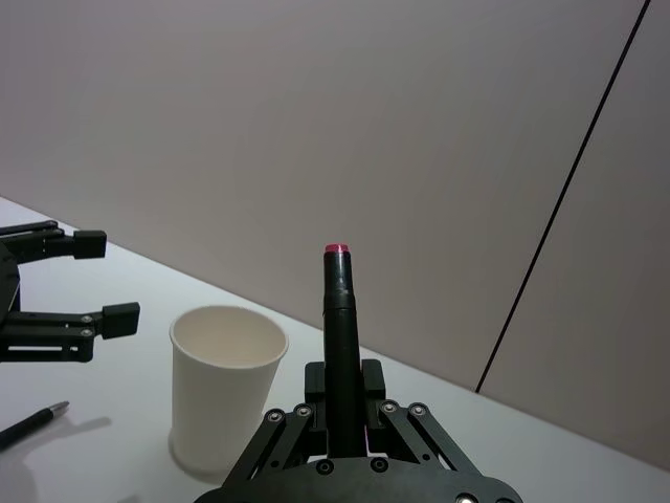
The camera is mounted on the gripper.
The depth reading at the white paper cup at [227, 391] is 27.9 cm.
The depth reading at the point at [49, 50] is 59.5 cm.
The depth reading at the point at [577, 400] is 47.8 cm.
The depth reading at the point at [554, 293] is 46.0 cm.
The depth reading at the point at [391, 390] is 48.2 cm.
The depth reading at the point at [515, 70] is 42.3 cm.
